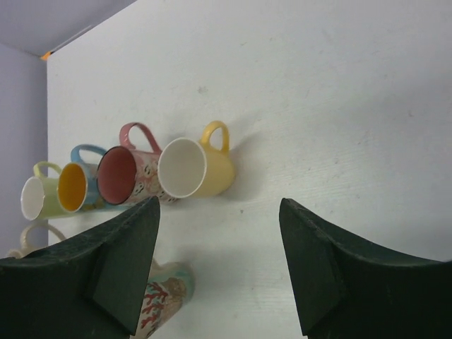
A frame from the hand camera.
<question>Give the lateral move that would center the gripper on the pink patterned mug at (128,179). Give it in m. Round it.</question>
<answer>From here, 0.14 m left.</answer>
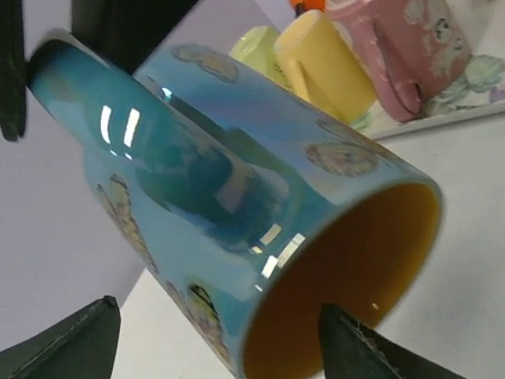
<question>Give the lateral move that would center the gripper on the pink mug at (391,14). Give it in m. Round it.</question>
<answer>From here, 0.13 m right.</answer>
